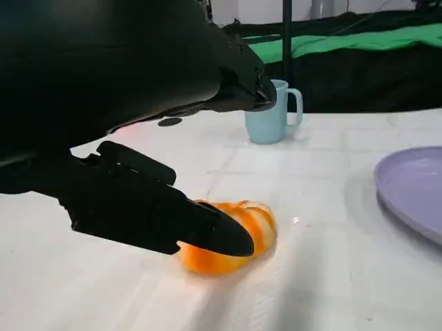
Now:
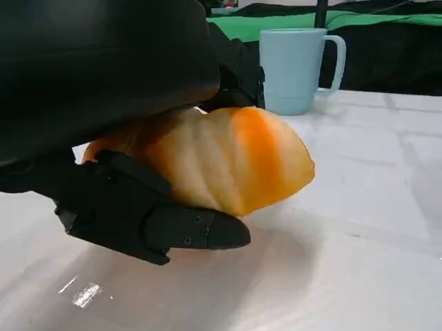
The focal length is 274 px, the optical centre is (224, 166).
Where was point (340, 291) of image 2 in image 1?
[298, 256]
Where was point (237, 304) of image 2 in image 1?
[249, 267]
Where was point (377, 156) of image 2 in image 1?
[326, 173]
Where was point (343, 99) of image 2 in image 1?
[308, 124]
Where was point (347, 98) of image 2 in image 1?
[310, 123]
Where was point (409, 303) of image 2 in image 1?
[330, 257]
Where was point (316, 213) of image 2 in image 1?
[287, 216]
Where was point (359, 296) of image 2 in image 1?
[307, 257]
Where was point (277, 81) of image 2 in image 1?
[257, 122]
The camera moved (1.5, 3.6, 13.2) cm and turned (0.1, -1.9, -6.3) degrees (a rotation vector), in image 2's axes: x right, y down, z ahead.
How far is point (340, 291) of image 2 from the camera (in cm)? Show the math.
Same point in image 1: (298, 256)
Lens distortion: small
Corrected for the turn = (298, 256) rotated by (-0.1, 1.9, 6.3) degrees = (297, 265)
Shift in x = 297 - 340 = -43 px
Pixels from centre = 297 - 224 = 73 px
Depth = (focal length * move right - pixels from centre * move ahead) / shift = (274 * 1.5 - 73 * 13.2) / (-43) = (411 - 963.6) / (-43) = -552.6 / (-43) = 12.9 cm
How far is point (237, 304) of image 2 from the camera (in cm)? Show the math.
Same point in image 1: (249, 267)
Lens distortion: small
Corrected for the turn = (249, 267) rotated by (-0.1, 1.9, 6.3) degrees = (247, 270)
Shift in y = 270 - 304 = -34 px
Pixels from centre = 270 - 166 = 104 px
Depth = (focal length * move down - pixels from centre * move ahead) / shift = (274 * 3.6 - 104 * 13.2) / (-34) = (986.4 - 1372.8) / (-34) = -386.4 / (-34) = 11.4 cm
